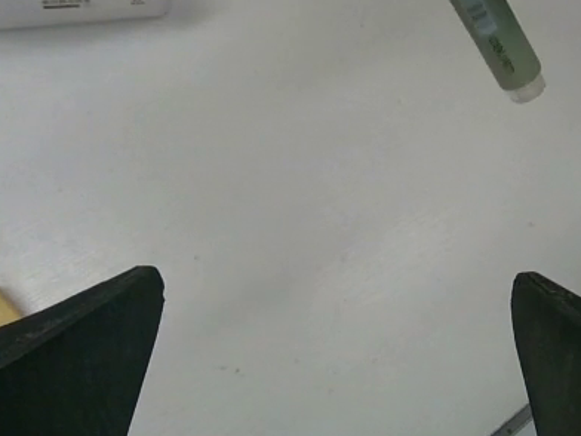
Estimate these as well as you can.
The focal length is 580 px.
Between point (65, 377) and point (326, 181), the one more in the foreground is point (65, 377).
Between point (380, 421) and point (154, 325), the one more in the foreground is point (154, 325).
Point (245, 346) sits 35.3 cm from the camera.
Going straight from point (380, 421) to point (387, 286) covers 8.4 cm.
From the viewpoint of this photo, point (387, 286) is 37.5 cm away.
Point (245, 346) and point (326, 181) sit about 12.1 cm from each other.
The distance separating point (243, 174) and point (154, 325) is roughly 24.3 cm.
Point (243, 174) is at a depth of 38.8 cm.
